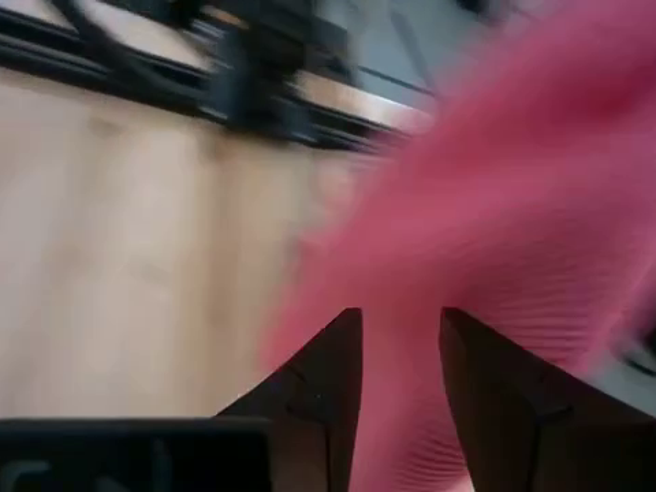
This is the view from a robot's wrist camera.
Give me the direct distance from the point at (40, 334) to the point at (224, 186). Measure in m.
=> 0.219 meters
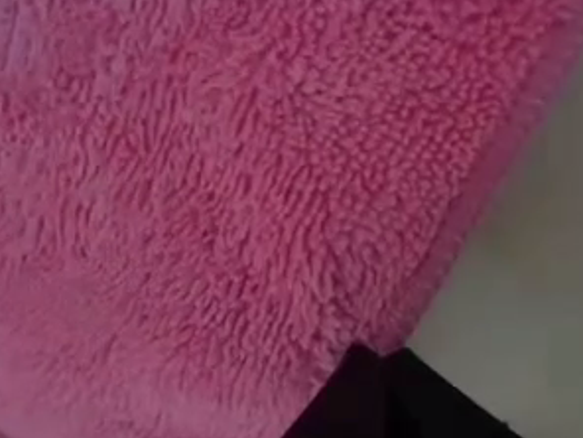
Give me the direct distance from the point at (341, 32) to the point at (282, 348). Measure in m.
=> 0.061 meters
